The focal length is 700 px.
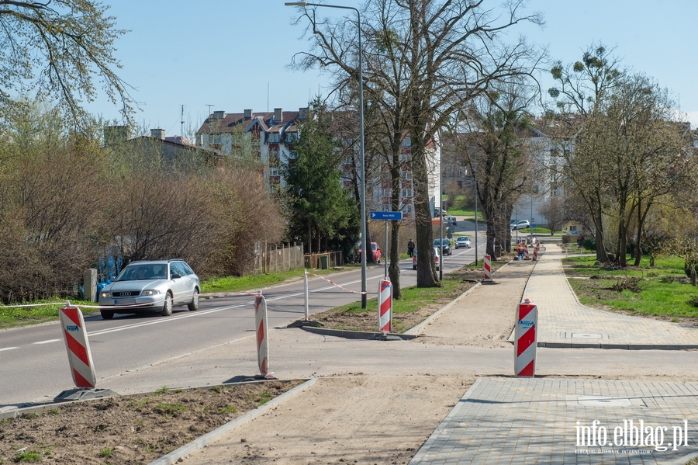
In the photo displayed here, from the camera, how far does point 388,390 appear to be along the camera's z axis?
873 centimetres

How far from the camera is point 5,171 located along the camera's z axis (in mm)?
20281

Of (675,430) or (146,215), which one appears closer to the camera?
(675,430)

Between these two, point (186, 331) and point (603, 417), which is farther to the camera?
point (186, 331)

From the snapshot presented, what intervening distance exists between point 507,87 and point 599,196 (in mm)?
19077

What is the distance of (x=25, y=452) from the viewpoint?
5789 millimetres

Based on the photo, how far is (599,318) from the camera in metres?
17.9

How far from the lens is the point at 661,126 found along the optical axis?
130 feet

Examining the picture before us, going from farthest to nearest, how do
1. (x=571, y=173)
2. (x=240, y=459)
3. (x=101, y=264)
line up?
(x=571, y=173)
(x=101, y=264)
(x=240, y=459)

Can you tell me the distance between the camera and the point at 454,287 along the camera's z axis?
28.8 metres

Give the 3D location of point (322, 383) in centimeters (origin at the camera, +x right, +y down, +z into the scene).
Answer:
(-35, 197, 910)

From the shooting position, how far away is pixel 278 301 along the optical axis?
24.4m

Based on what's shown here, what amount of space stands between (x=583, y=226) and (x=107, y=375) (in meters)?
72.6

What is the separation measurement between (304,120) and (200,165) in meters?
8.85

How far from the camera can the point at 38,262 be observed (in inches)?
819

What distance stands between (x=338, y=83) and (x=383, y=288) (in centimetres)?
1133

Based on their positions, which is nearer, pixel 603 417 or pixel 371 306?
pixel 603 417

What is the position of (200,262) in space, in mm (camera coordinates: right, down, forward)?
(-6534, 1331, 30797)

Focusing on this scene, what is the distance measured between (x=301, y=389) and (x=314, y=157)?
40.5 meters

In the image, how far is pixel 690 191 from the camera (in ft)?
128

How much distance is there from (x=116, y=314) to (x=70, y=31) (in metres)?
7.86

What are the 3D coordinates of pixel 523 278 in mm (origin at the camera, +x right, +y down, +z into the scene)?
(9103, 2382, 36438)

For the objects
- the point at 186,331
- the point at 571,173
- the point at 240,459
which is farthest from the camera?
the point at 571,173
